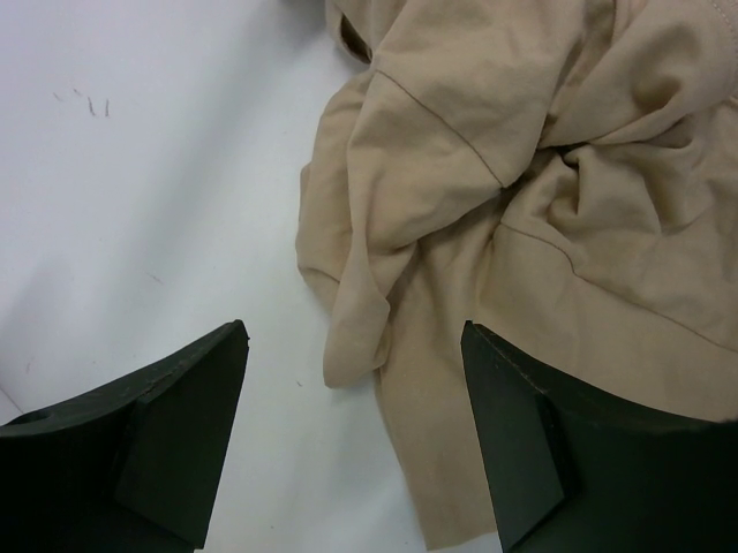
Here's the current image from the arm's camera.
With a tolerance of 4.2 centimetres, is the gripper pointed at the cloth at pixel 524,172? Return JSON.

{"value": false}

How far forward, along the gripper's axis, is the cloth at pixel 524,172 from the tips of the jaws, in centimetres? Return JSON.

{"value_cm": 9.1}

